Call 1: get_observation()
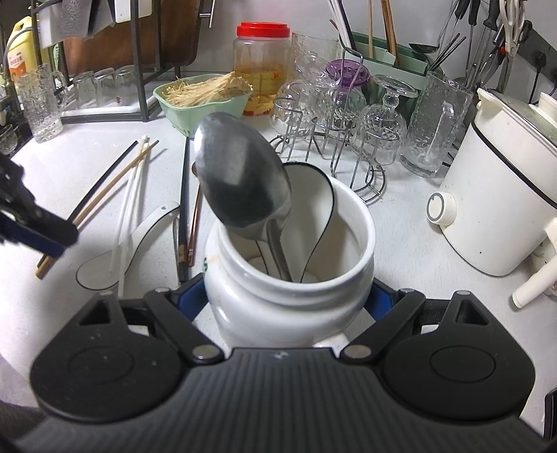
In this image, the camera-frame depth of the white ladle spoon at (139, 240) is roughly 22.5 centimetres.
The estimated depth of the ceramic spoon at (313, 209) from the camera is 11.9 centimetres.
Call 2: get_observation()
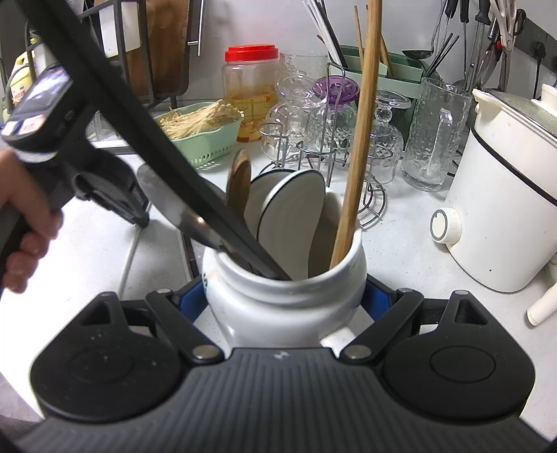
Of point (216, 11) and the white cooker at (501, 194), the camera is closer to the white cooker at (501, 194).
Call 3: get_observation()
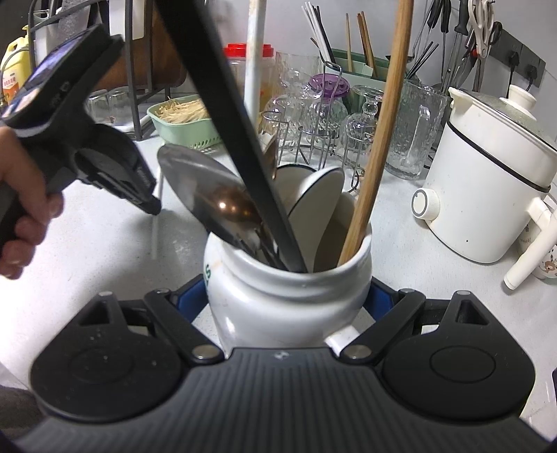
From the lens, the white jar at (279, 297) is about 8.2 centimetres away.
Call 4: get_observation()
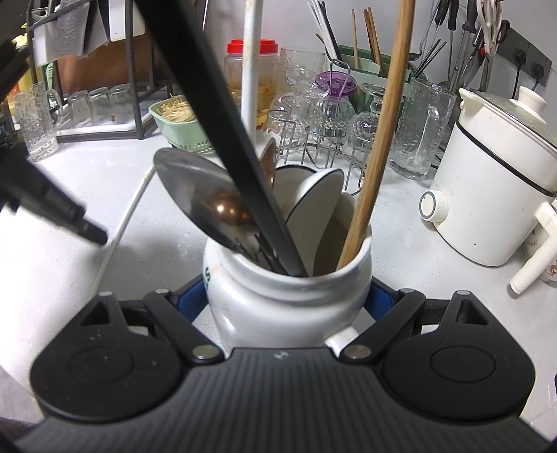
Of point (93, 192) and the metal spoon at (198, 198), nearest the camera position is the metal spoon at (198, 198).
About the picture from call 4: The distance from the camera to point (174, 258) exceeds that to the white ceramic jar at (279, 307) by 14.8 centimetres.
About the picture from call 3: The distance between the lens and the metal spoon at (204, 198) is 7.4 centimetres.
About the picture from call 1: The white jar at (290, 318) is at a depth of 8.3 centimetres.
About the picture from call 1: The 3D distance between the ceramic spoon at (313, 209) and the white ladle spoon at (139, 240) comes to 19.1 centimetres.
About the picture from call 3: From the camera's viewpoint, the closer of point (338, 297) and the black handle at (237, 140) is the black handle at (237, 140).
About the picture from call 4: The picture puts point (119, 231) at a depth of 24.7 centimetres.
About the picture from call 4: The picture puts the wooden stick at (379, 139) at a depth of 7.5 centimetres.
